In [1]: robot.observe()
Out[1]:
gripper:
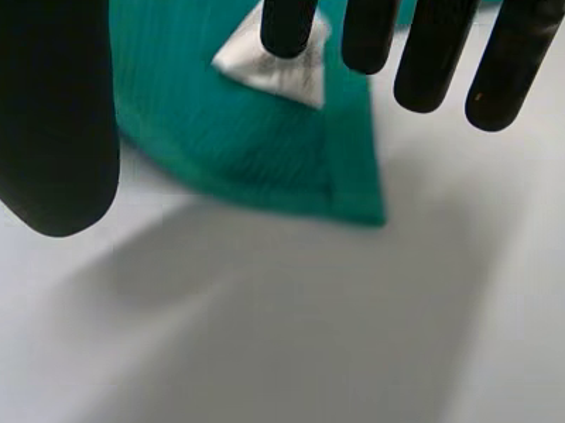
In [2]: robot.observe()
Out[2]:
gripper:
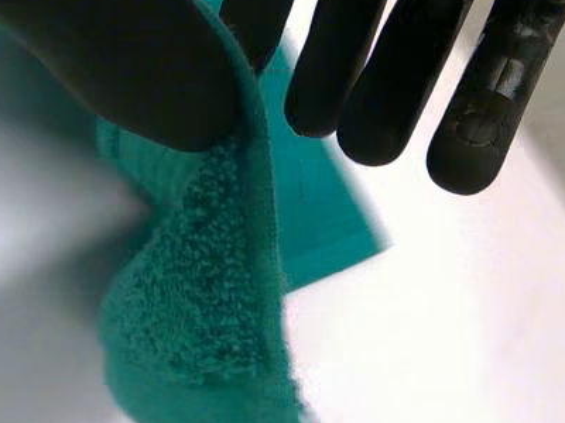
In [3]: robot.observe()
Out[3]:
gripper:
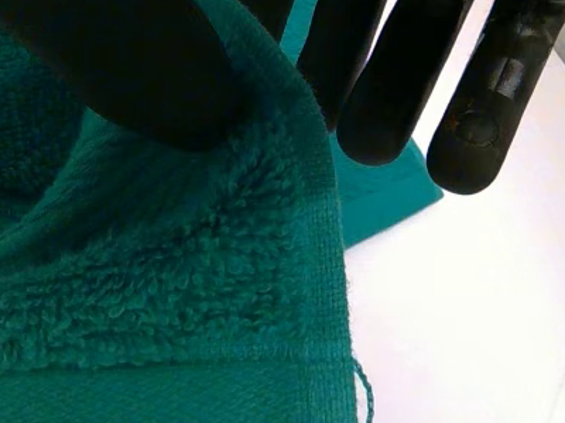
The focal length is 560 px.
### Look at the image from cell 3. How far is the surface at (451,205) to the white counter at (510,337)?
~8 centimetres

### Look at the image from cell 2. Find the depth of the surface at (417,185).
~47 centimetres

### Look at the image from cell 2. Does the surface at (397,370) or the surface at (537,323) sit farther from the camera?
the surface at (537,323)

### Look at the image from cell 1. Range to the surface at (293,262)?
~16 centimetres

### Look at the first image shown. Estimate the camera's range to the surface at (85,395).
~13 centimetres

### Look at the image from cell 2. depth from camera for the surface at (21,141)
~28 centimetres

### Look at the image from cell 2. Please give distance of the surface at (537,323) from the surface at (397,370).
~21 centimetres

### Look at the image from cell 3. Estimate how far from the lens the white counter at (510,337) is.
~31 centimetres

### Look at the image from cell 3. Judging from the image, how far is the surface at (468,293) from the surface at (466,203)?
~6 centimetres

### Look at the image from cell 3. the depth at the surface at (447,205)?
~32 centimetres

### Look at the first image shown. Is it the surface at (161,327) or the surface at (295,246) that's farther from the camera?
the surface at (295,246)

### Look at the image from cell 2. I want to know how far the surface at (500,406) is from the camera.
~43 centimetres

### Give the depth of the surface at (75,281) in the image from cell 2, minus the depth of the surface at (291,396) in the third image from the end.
13 centimetres

